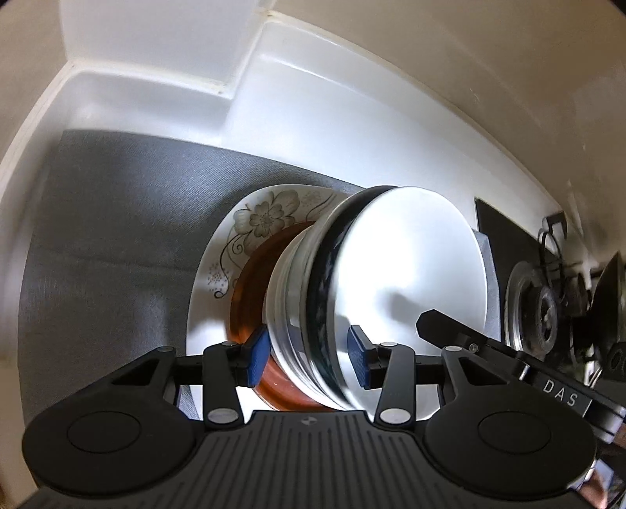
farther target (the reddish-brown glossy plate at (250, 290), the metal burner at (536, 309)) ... metal burner
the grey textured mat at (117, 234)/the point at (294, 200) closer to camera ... grey textured mat at (117, 234)
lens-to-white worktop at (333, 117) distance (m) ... 0.30
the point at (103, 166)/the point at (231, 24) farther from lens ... point at (103, 166)
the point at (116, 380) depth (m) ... 0.07
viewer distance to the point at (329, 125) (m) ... 0.29
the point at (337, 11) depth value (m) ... 0.23
